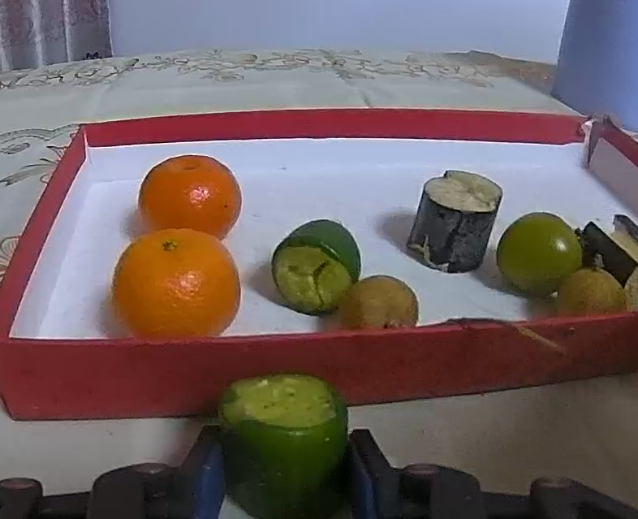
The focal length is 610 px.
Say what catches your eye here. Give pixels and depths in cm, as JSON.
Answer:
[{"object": "red cardboard box lid", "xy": [387, 366], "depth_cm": 17.6}]

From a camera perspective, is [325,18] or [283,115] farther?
[325,18]

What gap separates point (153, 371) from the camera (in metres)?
0.165

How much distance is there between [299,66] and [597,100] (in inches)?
11.15

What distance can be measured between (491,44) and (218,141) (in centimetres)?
94.2

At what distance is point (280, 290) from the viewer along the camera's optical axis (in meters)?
0.224

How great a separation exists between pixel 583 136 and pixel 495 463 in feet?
0.872

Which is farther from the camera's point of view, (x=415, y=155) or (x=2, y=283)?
(x=415, y=155)

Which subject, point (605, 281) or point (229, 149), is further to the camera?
point (229, 149)

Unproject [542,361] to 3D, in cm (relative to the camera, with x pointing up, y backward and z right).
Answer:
(-3.3, -18.8, 7.4)

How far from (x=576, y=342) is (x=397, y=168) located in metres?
0.182

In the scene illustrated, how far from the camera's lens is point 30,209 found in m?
0.295

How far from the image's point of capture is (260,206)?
296 mm

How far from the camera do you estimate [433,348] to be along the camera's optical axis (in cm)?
17.3

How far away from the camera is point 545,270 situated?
0.233 metres

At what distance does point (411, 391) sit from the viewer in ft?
0.609

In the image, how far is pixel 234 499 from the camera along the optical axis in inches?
5.81

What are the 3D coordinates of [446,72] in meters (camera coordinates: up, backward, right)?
(0.190, -0.586, 0.129)
